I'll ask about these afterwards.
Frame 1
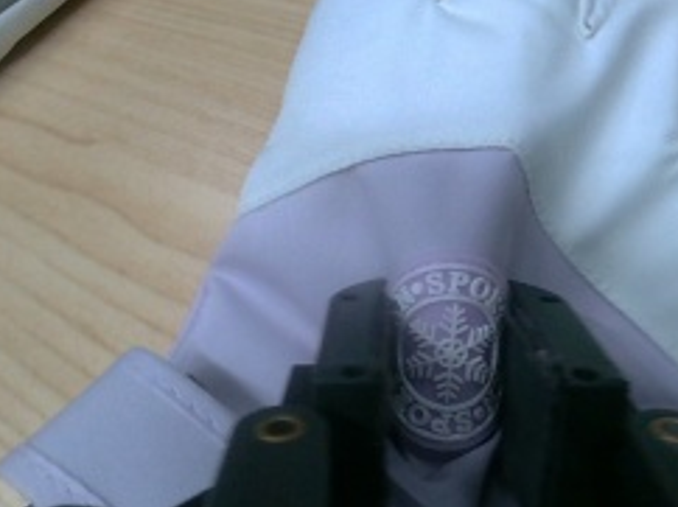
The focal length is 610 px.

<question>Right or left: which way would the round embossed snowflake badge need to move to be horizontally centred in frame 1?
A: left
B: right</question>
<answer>A</answer>
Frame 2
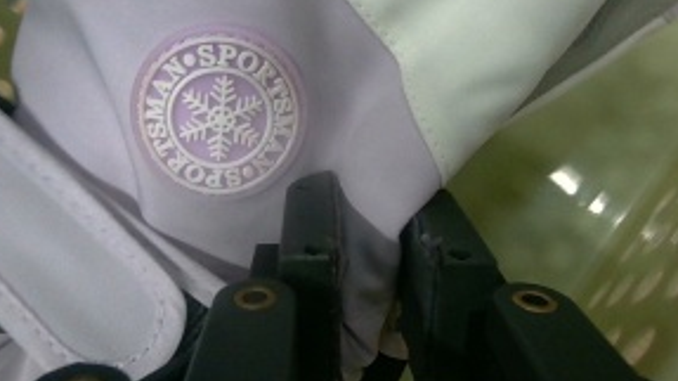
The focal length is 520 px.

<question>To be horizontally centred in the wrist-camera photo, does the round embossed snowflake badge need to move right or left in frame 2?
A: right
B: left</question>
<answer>A</answer>
